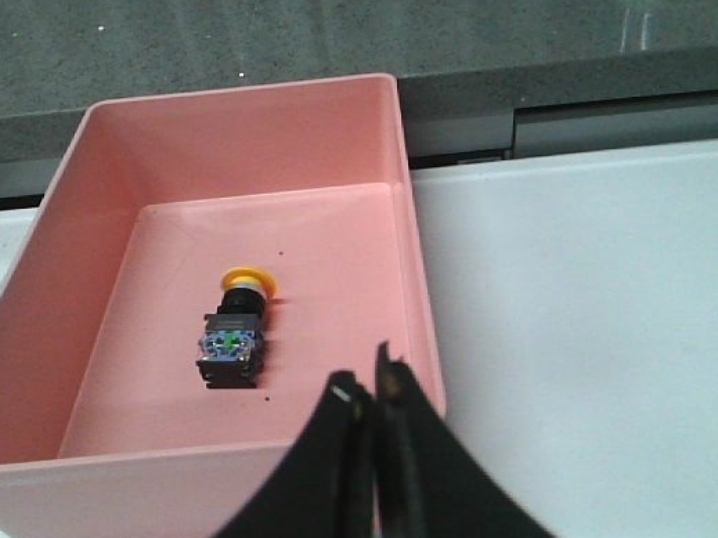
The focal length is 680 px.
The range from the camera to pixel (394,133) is 49.1 centimeters.
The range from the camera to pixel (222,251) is 54.2 centimeters.
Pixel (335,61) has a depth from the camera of 56.4 centimeters.
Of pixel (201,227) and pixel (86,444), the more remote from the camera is pixel (201,227).
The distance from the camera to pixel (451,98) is 55.3 centimeters.
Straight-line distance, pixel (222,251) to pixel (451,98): 22.4 centimeters.
